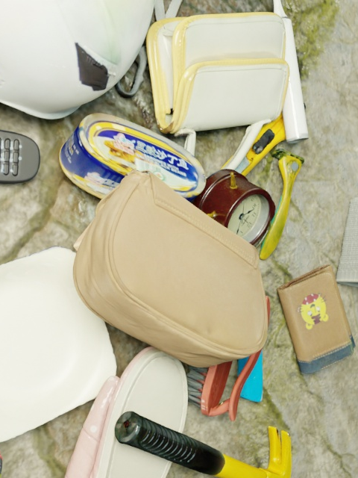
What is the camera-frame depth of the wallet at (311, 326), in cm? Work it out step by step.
Edge pixels: (303, 274), (329, 365)
True span parallel to the image plane ≈ 11.7 cm
Span in pixels = √((329 - 303)² + (365 - 274)²) = 95 px
Focal length ≈ 680 px
Depth = focal length × true span / span in pixels = 680 × 11.7 / 95 = 83.7 cm
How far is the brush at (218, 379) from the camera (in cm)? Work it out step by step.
Edge pixels: (186, 374), (250, 374)
True span parallel to the image plane ≈ 7.1 cm
Span in pixels = 250 - 186 = 64 px
Depth = focal length × true span / span in pixels = 680 × 7.1 / 64 = 75.4 cm
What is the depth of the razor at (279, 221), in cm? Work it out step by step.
Edge pixels: (281, 149), (268, 257)
True span parallel to the image plane ≈ 13.0 cm
Span in pixels = √((281 - 268)² + (257 - 149)²) = 109 px
Depth = focal length × true span / span in pixels = 680 × 13.0 / 109 = 81.1 cm
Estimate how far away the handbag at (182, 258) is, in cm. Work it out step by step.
Edge pixels: (90, 221), (264, 344)
True span parallel to the image plane ≈ 20.5 cm
Span in pixels = √((264 - 90)² + (344 - 221)²) = 213 px
Depth = focal length × true span / span in pixels = 680 × 20.5 / 213 = 65.4 cm
